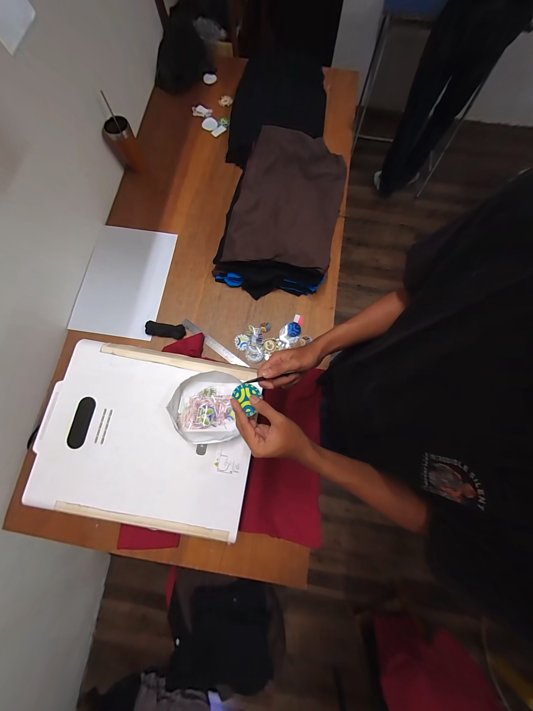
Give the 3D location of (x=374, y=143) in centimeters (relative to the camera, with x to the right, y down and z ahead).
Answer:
(90.4, -177.4, 194.2)

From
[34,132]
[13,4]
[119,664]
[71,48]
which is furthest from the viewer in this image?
[119,664]

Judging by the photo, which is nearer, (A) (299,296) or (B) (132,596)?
(A) (299,296)

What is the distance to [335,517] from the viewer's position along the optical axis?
4.591 ft

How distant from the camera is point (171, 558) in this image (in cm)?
65.5

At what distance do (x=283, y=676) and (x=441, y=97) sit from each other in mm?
3323

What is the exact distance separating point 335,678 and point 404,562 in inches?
25.09

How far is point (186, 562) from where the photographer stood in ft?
2.16

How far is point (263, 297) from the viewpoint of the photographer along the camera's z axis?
0.83 m

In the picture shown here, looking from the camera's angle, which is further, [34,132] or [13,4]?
[34,132]

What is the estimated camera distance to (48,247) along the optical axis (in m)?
0.81

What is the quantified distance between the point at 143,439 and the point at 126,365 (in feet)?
0.63

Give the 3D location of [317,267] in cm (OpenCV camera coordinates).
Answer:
(15.2, -26.2, 69.4)

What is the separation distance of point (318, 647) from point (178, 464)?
148.7cm

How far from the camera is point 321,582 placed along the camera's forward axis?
4.290 ft

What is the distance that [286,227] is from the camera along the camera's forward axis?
749 millimetres

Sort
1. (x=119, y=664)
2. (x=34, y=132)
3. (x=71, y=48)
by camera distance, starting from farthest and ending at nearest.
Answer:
(x=119, y=664) → (x=71, y=48) → (x=34, y=132)

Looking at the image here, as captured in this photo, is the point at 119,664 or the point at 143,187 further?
the point at 119,664

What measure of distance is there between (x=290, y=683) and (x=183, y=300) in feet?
6.41

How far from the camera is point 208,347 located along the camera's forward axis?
80.0 cm

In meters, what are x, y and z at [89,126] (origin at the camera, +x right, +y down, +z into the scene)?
(-0.597, -0.771, 0.783)

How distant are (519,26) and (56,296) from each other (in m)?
2.40

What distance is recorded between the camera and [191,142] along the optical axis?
38.01 inches
